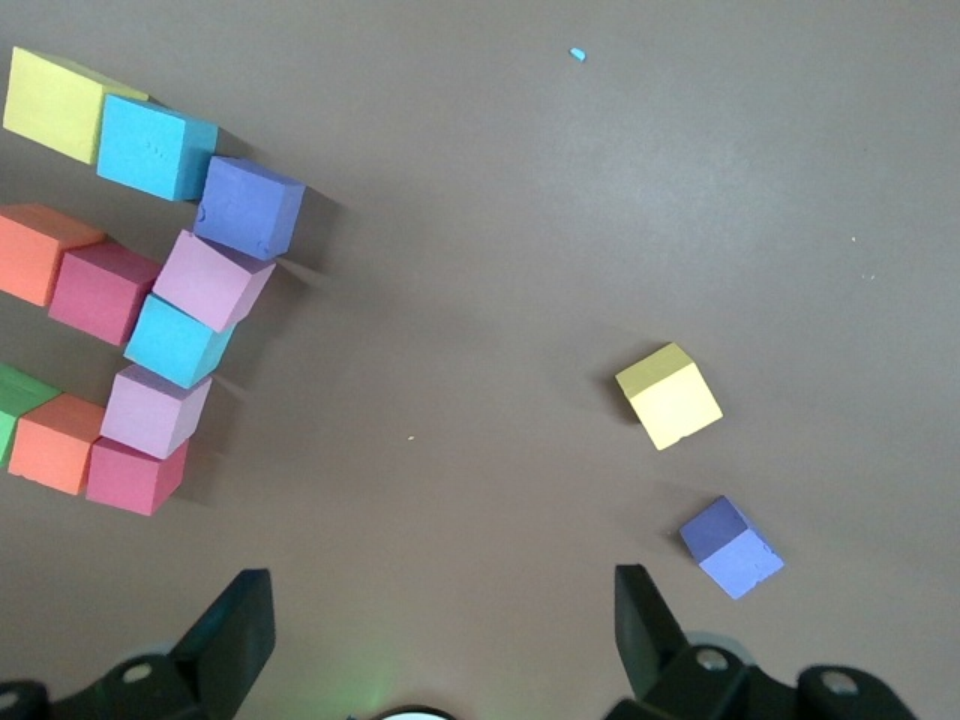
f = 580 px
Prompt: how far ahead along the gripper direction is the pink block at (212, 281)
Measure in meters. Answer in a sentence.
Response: Depth-wise, along the approach, the pink block at (212, 281) lies in front of the fingers by 0.311 m.

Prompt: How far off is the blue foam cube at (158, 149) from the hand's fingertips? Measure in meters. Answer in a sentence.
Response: The gap between the jaw tips and the blue foam cube at (158, 149) is about 0.416 m.

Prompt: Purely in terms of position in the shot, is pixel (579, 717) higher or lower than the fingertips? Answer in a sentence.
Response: In the shot, pixel (579, 717) appears lower than the fingertips.

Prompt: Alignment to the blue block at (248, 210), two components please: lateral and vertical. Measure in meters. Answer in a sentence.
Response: The end effector points straight at the blue block at (248, 210) after shifting 0.167 m to the left and 0.143 m up.

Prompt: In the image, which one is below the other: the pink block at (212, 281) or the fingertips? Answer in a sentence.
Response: The fingertips appear below the pink block at (212, 281) in the image.

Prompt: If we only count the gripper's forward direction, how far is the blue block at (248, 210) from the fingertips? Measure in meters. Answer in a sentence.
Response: Measured along the approach axis, the fingertips are short of the blue block at (248, 210) by 0.300 m.

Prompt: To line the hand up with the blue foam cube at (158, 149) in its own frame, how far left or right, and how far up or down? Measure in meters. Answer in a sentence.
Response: The alignment correction needed for the blue foam cube at (158, 149) in gripper coordinates is 0.229 m to the left and 0.187 m up.

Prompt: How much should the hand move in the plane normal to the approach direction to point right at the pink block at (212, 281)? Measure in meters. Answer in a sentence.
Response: Aligning the claw with the pink block at (212, 281) in gripper coordinates takes 0.202 m to the left and 0.089 m up.

